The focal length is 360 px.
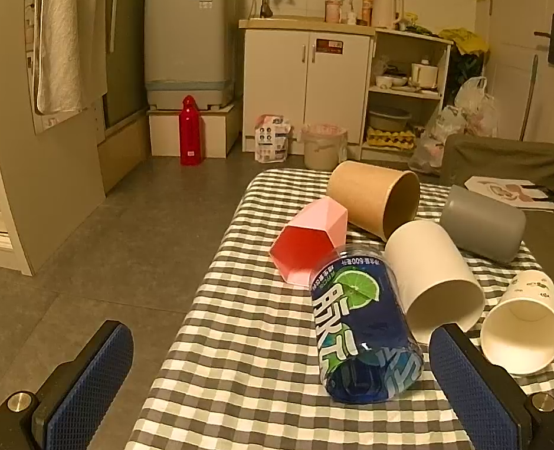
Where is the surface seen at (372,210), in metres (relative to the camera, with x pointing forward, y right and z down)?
(0.383, 0.103, -0.015)

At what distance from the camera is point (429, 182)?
187.9cm

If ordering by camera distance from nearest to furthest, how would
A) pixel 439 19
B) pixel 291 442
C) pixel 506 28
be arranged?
pixel 291 442, pixel 506 28, pixel 439 19

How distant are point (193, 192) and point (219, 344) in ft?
4.85

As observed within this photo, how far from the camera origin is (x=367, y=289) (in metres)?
0.24

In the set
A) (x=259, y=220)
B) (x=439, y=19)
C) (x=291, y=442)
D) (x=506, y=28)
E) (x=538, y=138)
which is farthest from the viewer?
(x=439, y=19)

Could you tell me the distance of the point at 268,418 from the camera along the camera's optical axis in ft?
0.71

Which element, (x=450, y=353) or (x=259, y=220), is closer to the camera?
(x=450, y=353)

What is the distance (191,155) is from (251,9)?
3.527 feet

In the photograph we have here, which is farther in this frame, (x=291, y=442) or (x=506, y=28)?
(x=506, y=28)

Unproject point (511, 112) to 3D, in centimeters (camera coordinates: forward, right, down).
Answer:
(163.4, 129.7, -62.1)

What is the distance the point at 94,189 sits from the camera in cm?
147.4

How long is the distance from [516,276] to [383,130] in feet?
6.48

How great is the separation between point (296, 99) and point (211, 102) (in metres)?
0.48

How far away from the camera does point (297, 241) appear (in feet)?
1.06

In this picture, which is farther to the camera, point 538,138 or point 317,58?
point 317,58

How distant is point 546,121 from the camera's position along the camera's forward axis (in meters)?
1.32

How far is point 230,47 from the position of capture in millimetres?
1861

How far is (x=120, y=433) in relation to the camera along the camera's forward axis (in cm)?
66.0

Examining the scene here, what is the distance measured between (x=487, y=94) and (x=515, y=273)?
80.67 inches

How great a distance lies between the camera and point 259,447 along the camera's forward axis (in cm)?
19.6

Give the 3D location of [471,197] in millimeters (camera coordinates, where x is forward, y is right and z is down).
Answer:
(383, 229, -32)

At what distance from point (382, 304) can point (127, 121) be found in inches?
74.27
